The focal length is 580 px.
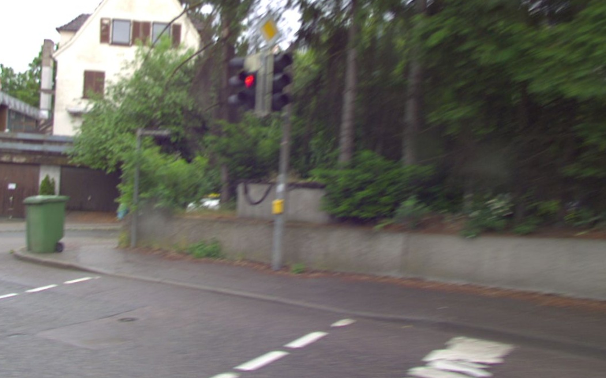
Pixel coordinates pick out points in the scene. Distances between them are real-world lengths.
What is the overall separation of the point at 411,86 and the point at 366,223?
83.0 inches

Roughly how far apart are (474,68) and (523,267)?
2.42m

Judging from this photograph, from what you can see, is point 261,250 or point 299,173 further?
point 299,173

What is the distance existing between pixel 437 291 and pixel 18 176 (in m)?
23.8

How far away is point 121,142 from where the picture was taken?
23.2 meters

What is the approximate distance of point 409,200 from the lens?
8762 mm

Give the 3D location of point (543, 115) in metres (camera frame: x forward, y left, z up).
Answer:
(8.09, -3.06, 0.93)

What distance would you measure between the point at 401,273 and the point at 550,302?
73.5 inches

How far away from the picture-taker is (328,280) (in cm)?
892

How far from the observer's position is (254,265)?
9.64 metres

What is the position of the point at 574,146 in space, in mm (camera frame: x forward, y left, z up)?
(7683, -3253, 501)

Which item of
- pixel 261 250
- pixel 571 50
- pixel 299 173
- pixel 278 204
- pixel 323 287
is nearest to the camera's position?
pixel 571 50

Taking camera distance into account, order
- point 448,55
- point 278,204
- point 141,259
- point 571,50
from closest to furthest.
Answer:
point 571,50 → point 448,55 → point 278,204 → point 141,259

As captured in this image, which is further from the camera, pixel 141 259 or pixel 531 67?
pixel 141 259

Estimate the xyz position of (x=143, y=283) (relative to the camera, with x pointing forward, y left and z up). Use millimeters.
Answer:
(8563, 2430, -1413)

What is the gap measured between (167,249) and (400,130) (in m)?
4.69

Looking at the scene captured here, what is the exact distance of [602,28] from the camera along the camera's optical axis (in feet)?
20.9

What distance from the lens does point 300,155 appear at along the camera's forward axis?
11.7 meters

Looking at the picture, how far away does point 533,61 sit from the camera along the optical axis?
714 cm

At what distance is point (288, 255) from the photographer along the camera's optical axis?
9.31m

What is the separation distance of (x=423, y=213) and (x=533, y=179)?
1433mm

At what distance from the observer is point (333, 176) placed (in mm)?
10777
